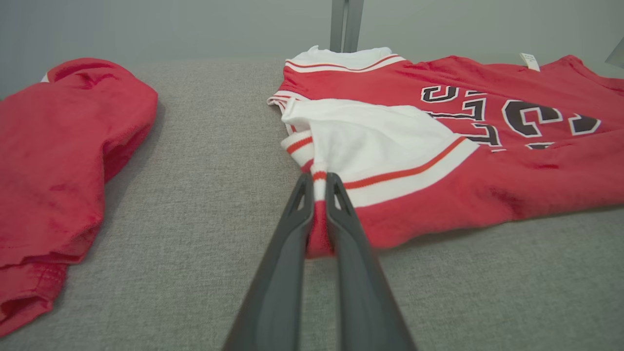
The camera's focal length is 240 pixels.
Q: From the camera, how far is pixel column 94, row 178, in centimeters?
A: 15.0 cm
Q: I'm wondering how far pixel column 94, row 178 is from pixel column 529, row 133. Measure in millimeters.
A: 350 mm
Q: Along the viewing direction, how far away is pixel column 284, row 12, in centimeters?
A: 59.9 cm
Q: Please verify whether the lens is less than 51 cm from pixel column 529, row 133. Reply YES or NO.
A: YES
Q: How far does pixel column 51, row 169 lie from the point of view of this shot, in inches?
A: 6.0 in
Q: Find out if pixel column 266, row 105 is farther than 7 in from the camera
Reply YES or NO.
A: YES
